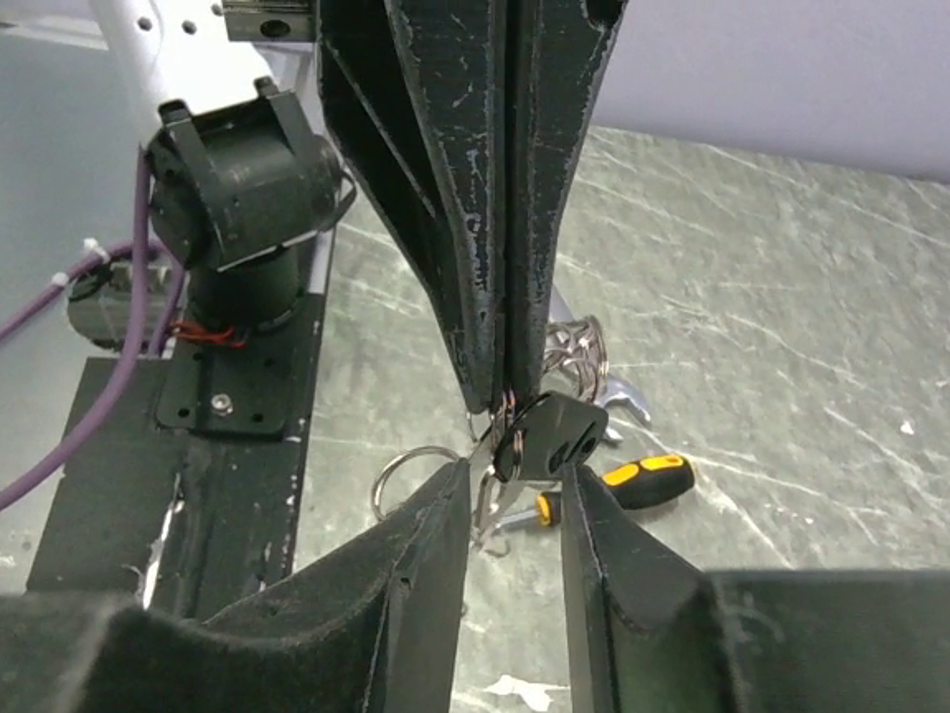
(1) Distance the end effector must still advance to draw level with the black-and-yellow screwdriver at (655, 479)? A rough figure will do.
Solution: 6 inches
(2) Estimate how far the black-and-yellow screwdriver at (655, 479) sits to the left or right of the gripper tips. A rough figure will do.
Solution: 3 inches to the right
